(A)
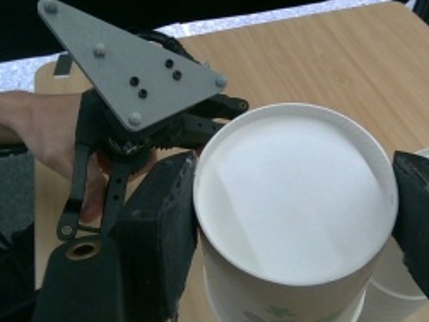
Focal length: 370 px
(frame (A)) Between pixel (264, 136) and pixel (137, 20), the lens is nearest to pixel (264, 136).
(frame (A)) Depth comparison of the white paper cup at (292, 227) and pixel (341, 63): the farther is pixel (341, 63).
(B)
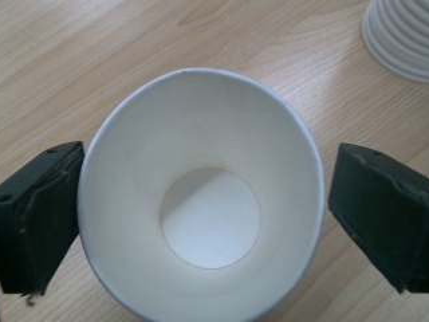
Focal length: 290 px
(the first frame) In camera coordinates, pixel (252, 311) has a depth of 9.2 cm.
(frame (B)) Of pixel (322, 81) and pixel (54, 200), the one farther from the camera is pixel (322, 81).
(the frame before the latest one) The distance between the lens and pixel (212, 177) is 9.6 cm.
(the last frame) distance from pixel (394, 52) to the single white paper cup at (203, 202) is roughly 13.5 cm
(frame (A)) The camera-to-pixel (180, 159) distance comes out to 9.6 cm.
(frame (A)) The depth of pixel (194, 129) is 25.4 cm.
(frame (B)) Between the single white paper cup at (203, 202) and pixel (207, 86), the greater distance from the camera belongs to the single white paper cup at (203, 202).
